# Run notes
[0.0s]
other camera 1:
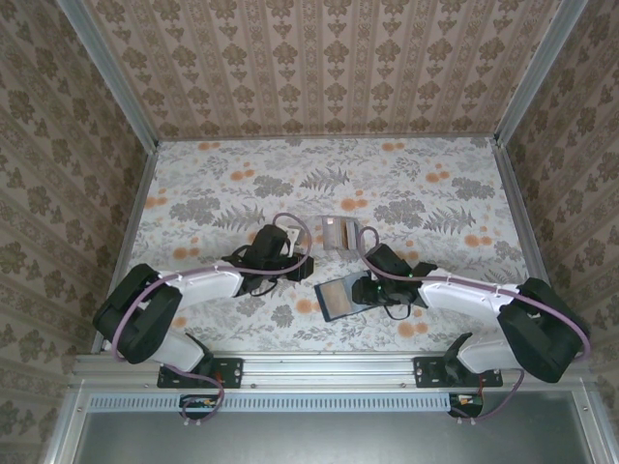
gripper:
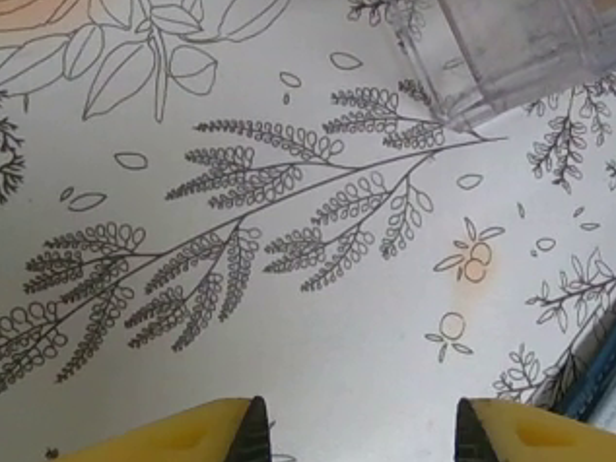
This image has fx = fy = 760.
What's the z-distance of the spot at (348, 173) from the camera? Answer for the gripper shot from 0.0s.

The spot at (348, 173) has a depth from the camera of 14.9 centimetres.

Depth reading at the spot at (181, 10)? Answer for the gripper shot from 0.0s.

Measured from the camera, the spot at (181, 10) is 13.9 centimetres away.

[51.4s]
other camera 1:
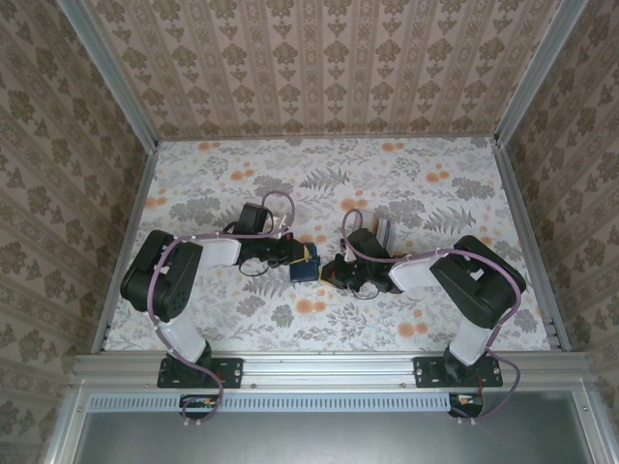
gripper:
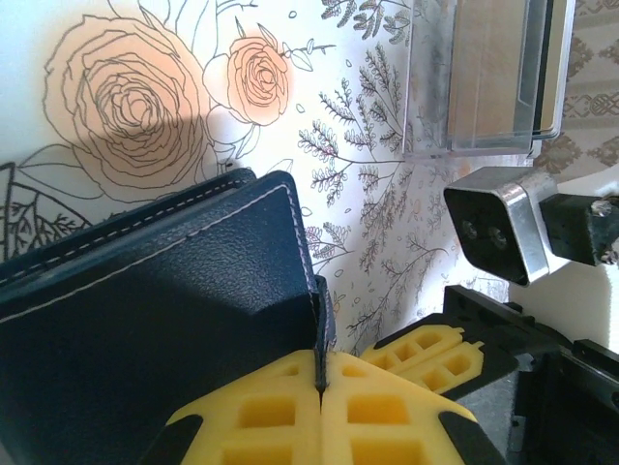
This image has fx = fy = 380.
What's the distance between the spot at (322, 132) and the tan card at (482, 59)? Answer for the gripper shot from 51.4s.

The distance of the spot at (322, 132) from the tan card at (482, 59) is about 10.8 centimetres.

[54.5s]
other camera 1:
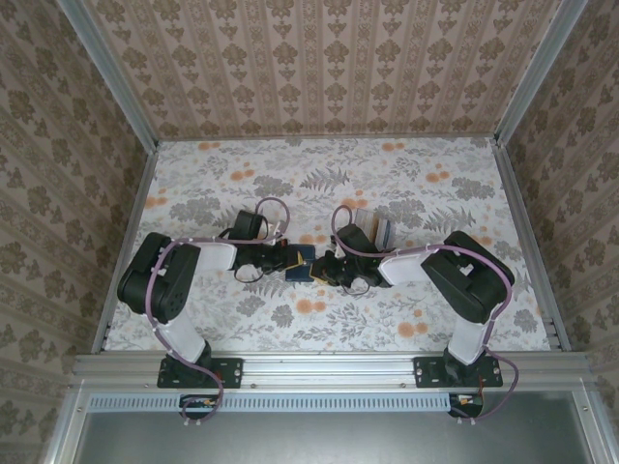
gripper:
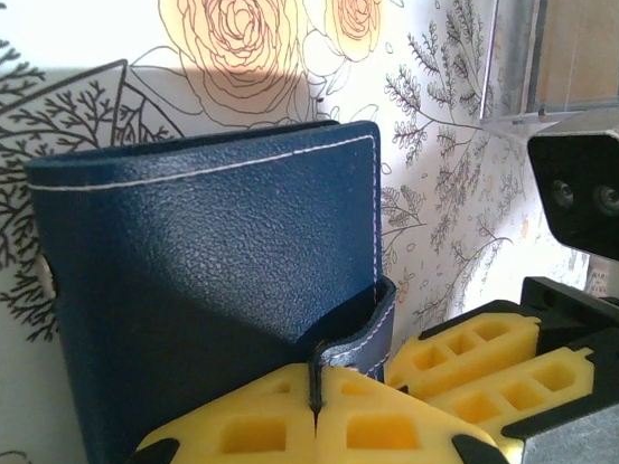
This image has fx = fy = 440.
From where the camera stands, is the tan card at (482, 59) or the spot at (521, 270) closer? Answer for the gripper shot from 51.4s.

Checking the tan card at (482, 59) against the spot at (521, 270), the one with less depth is the spot at (521, 270).

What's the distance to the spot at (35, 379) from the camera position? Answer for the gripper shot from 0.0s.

The depth of the spot at (35, 379) is 12.4 centimetres.

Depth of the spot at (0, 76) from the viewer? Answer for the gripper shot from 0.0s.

The estimated depth of the spot at (0, 76) from the camera is 12.5 centimetres.

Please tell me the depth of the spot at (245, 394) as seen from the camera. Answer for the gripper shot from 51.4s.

The z-distance from the camera to the spot at (245, 394) is 7.0 centimetres.

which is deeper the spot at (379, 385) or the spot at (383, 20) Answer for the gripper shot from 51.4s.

Seen from the camera, of the spot at (379, 385) and the spot at (383, 20) the further one is the spot at (383, 20).

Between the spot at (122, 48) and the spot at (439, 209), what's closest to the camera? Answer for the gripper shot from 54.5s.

The nearer to the camera, of the spot at (122, 48) and the spot at (439, 209), is the spot at (122, 48).

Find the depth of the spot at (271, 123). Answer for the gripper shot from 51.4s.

Seen from the camera, the spot at (271, 123) lies at a depth of 12.3 centimetres.

